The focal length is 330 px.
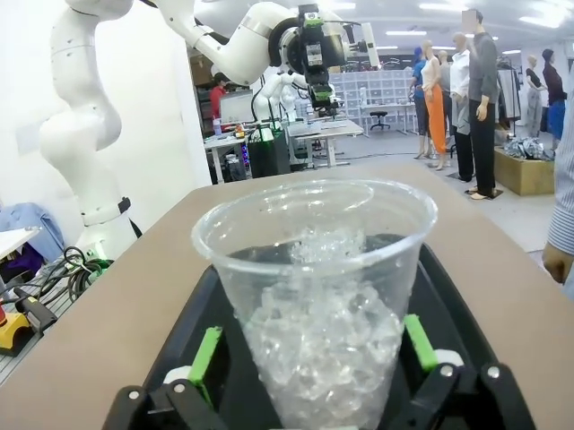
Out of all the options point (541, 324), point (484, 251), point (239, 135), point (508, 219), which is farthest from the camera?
point (239, 135)

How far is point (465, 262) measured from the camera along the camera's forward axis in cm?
30.8

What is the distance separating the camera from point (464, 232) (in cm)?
37.5

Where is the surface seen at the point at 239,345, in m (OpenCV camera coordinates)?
(-0.035, 0.100, 0.259)

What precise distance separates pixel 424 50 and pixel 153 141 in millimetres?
3887

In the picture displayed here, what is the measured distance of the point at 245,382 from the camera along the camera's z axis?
21.5cm

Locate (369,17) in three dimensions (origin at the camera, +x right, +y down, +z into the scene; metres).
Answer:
(1.443, -3.431, 4.504)

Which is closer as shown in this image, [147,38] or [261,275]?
[261,275]

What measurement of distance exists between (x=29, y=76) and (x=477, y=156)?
3.954 m

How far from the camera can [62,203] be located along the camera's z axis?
2002 mm

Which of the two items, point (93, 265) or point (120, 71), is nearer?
point (93, 265)

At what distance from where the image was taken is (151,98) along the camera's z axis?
1.612 metres

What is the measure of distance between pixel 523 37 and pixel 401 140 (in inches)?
129.40

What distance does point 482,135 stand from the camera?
2711 millimetres

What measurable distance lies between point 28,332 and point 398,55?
5816 millimetres

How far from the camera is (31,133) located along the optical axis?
5.827 feet

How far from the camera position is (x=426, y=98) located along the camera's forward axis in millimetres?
3830

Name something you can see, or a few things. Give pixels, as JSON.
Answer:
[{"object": "taller iced cup", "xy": [317, 296]}]
